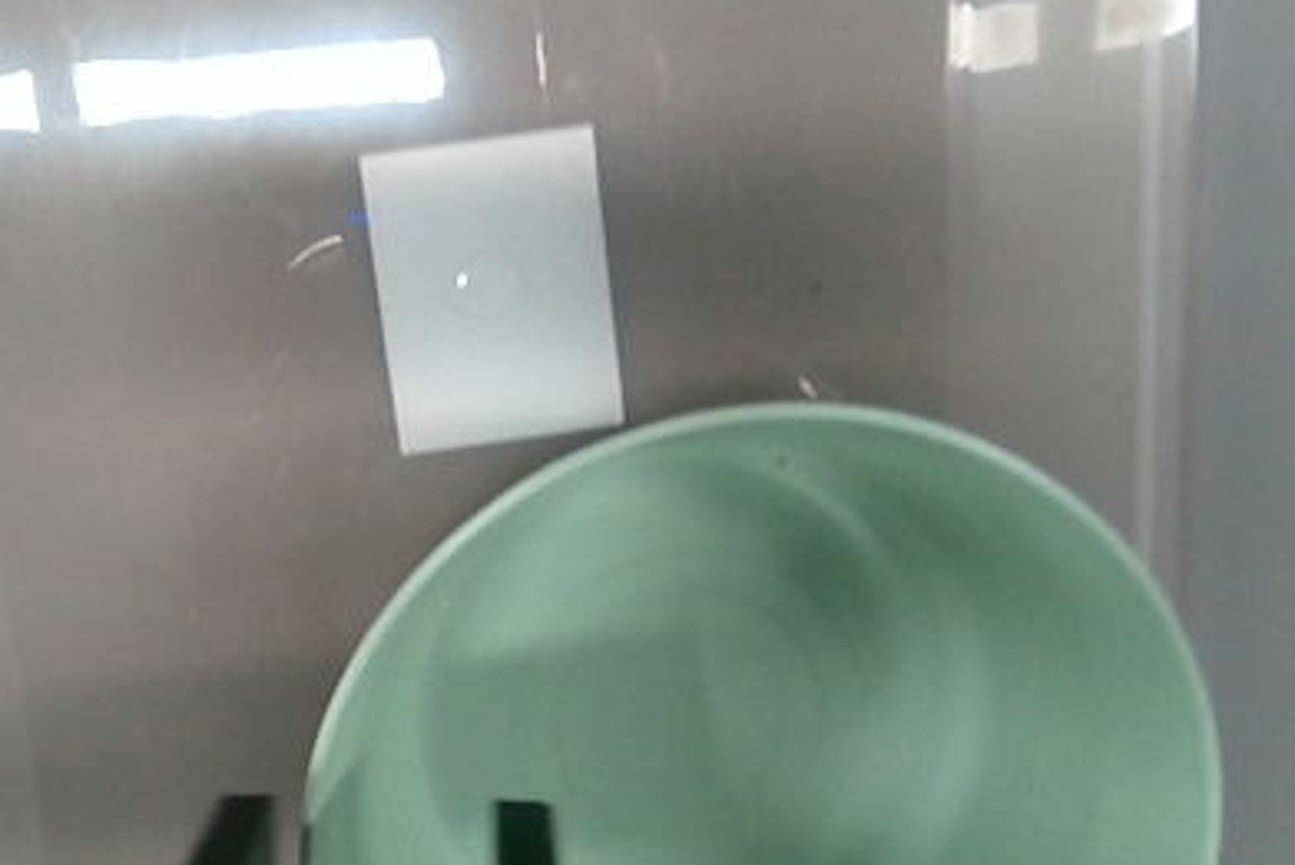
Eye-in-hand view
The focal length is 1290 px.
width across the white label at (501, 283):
3.5 centimeters
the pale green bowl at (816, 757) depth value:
21.4 centimeters
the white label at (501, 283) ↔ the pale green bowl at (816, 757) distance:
9.5 centimeters
